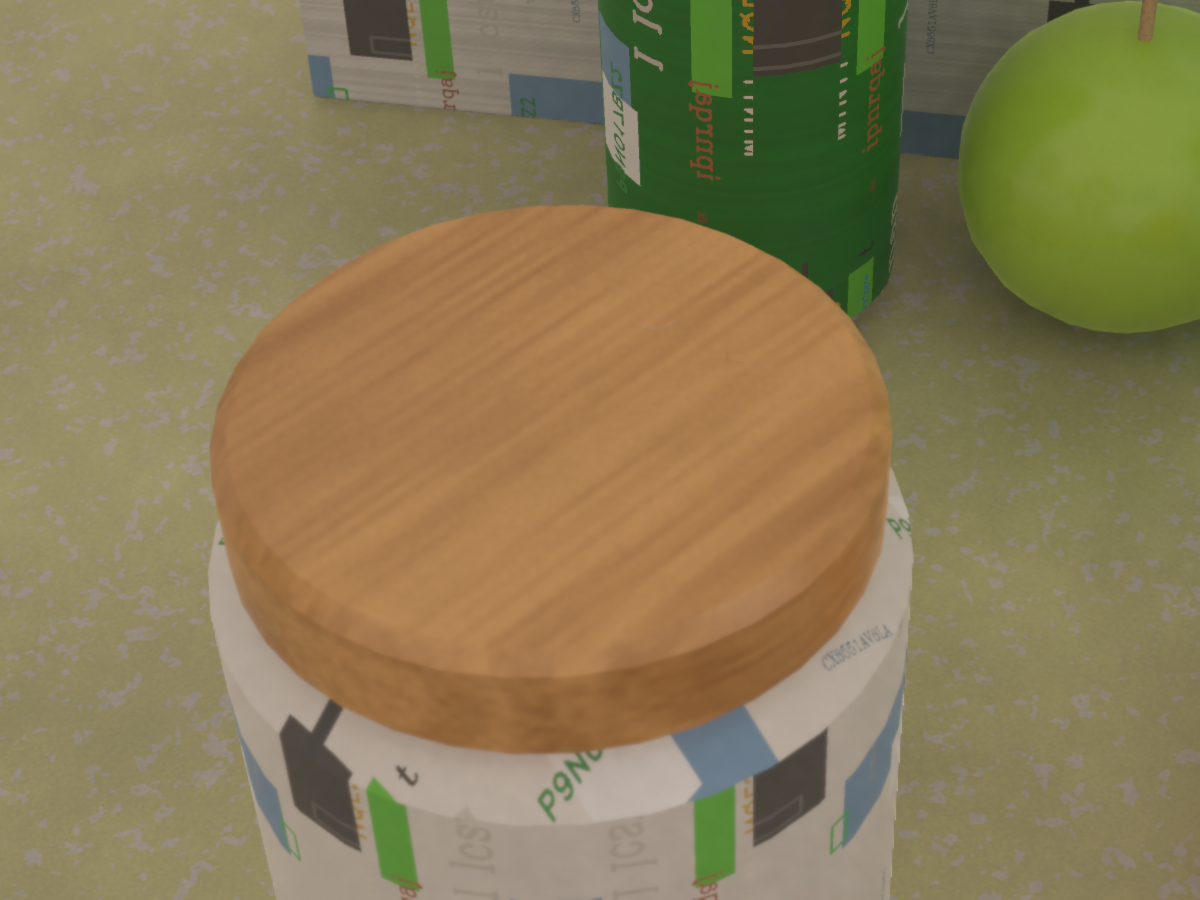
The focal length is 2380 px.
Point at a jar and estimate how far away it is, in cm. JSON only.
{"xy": [564, 572], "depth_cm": 22.3}
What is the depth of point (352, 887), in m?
0.245
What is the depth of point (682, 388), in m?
0.240
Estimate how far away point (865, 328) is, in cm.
43.8
